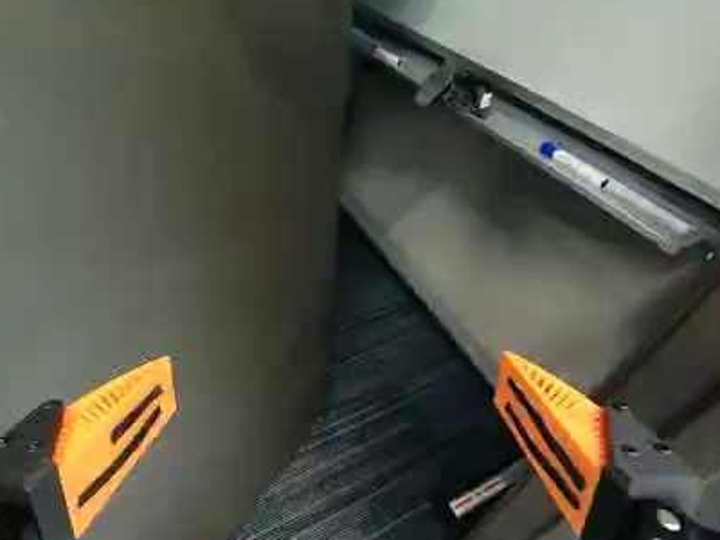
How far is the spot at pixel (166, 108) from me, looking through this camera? Around 31.1 centimeters.
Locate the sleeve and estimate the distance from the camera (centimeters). I can't tell, because I don't see any sleeve.
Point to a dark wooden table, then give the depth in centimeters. I don't see a dark wooden table.
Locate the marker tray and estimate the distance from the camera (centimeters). (501, 125), 77.4 centimeters
